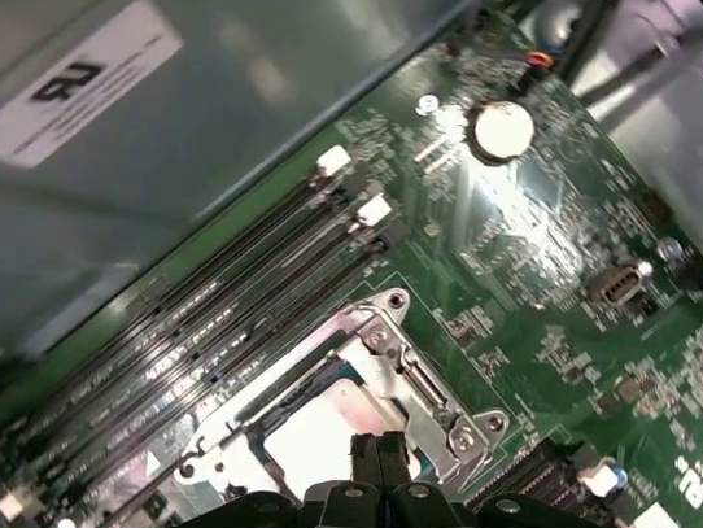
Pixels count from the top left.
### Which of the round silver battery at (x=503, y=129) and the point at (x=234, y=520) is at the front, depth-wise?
point at (x=234, y=520)

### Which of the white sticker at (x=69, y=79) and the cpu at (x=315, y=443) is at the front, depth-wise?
white sticker

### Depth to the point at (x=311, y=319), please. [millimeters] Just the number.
179

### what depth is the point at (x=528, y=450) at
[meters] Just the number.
0.184

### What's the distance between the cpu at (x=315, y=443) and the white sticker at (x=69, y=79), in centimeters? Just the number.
13.8

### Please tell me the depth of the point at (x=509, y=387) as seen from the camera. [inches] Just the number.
7.2

